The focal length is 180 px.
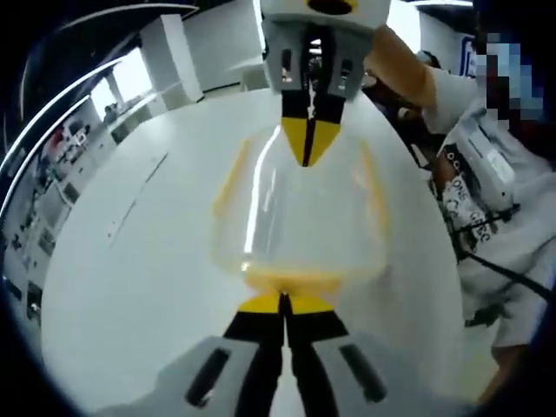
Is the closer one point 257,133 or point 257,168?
point 257,168

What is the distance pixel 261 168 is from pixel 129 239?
274 mm

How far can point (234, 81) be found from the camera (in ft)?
11.892

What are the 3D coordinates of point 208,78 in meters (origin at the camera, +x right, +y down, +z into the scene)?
(-1.928, -3.326, 3.521)

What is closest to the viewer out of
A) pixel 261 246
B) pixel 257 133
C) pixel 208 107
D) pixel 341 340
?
pixel 341 340

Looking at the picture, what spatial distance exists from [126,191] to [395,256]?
0.555m

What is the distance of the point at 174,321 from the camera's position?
0.155 m

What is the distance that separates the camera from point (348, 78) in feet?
0.347

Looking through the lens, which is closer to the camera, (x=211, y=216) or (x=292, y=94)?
(x=292, y=94)

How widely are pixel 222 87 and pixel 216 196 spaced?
4937mm

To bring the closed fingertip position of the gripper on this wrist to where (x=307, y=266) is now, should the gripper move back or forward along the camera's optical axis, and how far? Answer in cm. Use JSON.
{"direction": "forward", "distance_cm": 6.3}

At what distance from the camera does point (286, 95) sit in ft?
0.389

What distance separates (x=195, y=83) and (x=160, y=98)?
5.399ft

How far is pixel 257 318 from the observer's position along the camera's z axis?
0.074 meters

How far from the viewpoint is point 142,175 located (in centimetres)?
35.8

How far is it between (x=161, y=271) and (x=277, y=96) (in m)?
0.600

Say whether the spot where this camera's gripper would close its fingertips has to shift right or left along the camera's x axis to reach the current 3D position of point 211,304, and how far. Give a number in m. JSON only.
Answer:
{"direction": "left", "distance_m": 0.076}

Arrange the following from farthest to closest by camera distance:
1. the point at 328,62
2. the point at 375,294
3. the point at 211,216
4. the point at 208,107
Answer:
the point at 208,107
the point at 211,216
the point at 375,294
the point at 328,62

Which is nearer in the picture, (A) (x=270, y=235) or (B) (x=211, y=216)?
(A) (x=270, y=235)

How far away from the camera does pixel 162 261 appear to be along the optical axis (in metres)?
0.207

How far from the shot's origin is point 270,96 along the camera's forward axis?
1.810ft

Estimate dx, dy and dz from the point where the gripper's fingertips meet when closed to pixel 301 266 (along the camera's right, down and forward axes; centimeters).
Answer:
(2.2, 1.1, 6.4)

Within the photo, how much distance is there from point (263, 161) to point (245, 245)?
16.0cm

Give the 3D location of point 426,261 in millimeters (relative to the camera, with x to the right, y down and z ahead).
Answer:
(174, 64, 165)

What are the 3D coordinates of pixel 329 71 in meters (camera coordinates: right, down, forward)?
(0.035, -0.102, 0.106)

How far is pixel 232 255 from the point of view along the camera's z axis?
20.5 centimetres

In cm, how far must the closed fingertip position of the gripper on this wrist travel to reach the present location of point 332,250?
9.1
